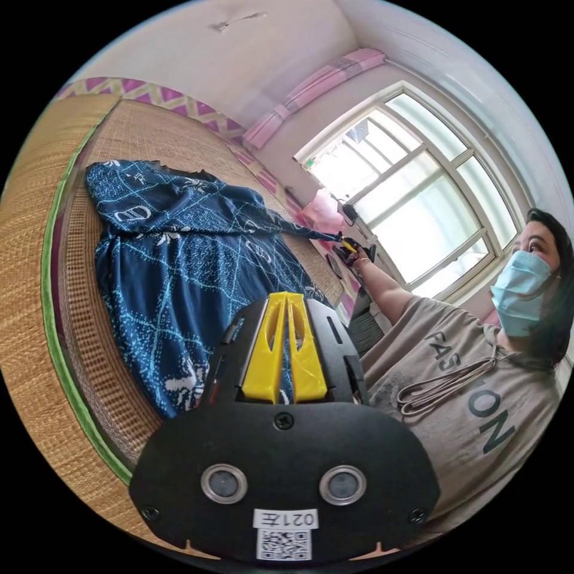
the point at (237, 144) depth value: 1.59 meters
the point at (143, 291) or the point at (434, 286) in front: the point at (143, 291)
camera-to-point at (407, 284) distance: 1.67 meters
